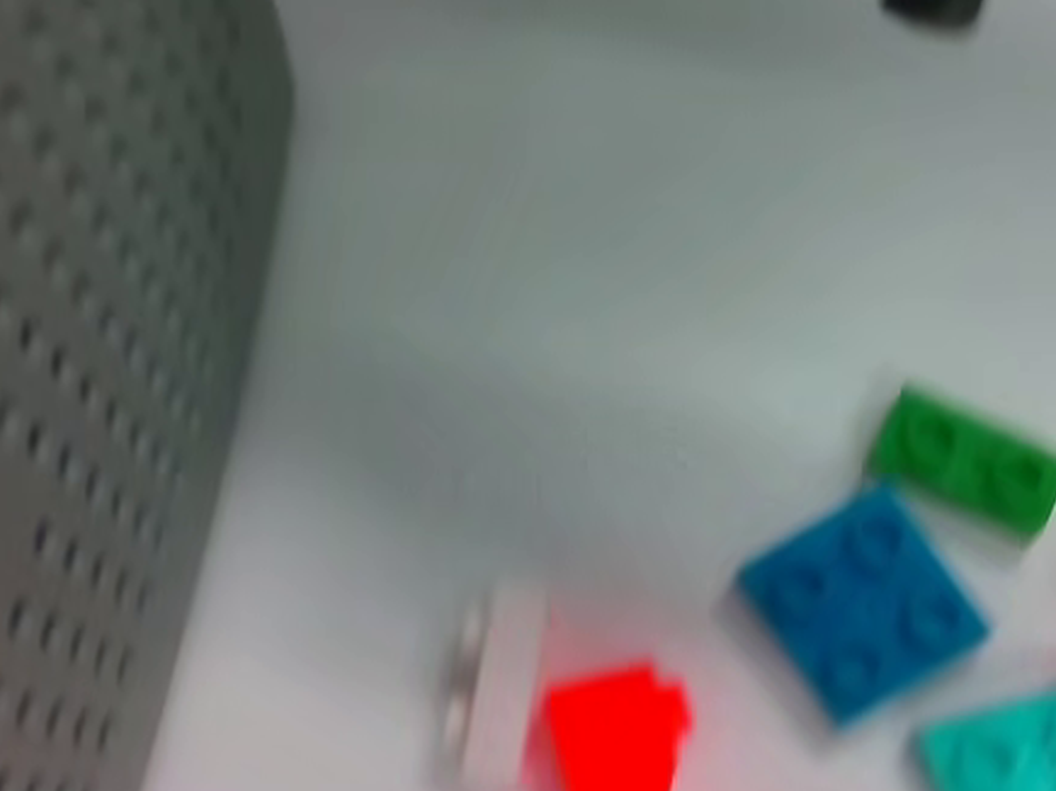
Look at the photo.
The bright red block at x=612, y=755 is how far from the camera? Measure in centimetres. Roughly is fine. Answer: 23cm
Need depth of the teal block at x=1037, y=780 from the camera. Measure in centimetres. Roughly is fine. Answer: 24cm
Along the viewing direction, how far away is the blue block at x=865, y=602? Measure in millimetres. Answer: 247mm
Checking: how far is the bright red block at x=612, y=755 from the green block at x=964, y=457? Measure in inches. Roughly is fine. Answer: 3in
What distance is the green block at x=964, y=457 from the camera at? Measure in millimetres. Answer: 257mm
